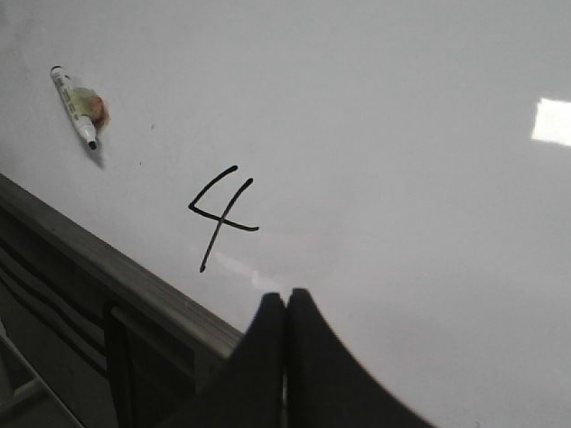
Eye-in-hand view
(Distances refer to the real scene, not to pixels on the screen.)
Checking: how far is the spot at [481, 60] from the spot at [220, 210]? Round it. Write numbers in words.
eight inches

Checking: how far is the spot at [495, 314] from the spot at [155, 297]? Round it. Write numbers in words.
eight inches

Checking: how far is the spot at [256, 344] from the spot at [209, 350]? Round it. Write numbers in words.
eight inches

